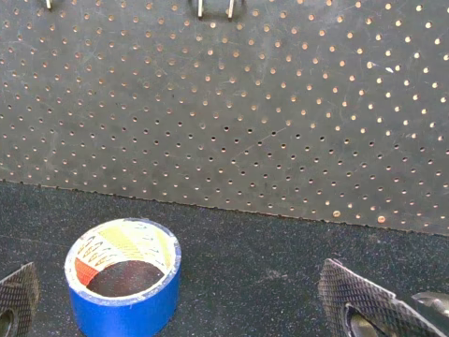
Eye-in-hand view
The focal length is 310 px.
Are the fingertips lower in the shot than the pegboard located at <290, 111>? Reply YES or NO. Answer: YES.
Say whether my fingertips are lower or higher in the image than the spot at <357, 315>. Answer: Higher.
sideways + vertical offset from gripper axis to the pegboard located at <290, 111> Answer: Right by 110 mm, down by 22 mm.
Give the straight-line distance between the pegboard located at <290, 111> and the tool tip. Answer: About 262 mm.
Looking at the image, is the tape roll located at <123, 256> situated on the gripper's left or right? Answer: Left.
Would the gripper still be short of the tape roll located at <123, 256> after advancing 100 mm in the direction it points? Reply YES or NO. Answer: YES.
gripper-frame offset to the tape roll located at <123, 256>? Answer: Left by 58 mm, down by 142 mm, forward by 150 mm.
